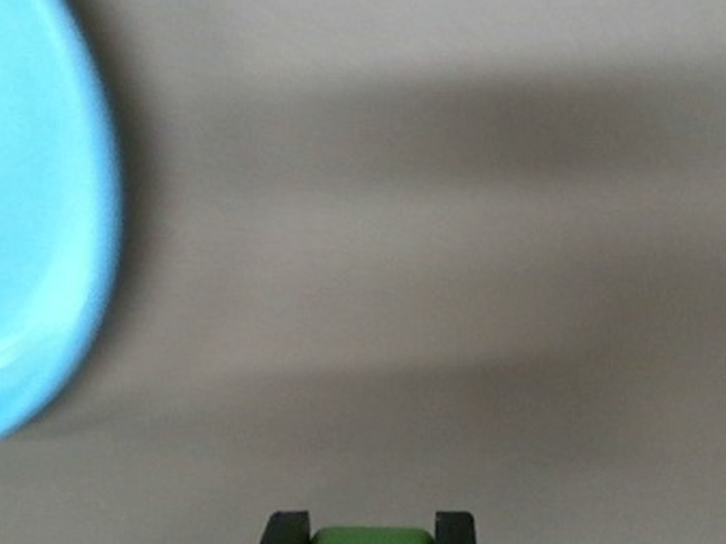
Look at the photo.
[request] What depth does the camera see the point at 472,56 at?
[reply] 22.1 cm
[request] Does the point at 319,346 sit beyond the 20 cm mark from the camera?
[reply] yes
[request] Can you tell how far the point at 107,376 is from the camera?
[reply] 27.0 cm
